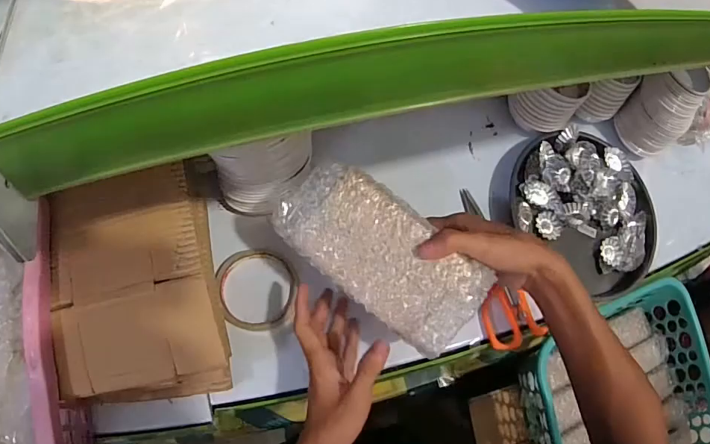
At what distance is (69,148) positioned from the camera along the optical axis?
0.146 metres

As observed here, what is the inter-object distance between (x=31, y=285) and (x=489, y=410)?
2.055ft

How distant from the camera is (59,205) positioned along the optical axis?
363 mm

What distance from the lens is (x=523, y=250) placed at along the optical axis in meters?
0.362

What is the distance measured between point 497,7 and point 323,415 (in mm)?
318

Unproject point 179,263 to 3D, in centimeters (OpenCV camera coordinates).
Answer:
(-14.1, 3.5, 34.9)

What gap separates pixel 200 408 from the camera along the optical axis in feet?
1.398

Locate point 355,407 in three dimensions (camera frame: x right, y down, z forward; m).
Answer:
(0.003, 0.148, 0.344)

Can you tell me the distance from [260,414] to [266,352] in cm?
15.5

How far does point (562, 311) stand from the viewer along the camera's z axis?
37.0cm

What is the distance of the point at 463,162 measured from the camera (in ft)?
1.801

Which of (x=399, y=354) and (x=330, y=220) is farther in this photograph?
(x=399, y=354)

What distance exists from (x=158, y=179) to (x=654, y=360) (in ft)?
2.537

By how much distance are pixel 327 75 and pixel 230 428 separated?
0.527 metres

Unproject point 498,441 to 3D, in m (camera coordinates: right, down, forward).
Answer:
(0.227, 0.341, 0.627)

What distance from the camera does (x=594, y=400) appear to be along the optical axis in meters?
0.353

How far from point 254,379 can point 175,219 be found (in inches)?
7.35

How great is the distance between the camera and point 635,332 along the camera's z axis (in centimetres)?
63.5

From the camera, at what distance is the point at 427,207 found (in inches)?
20.92
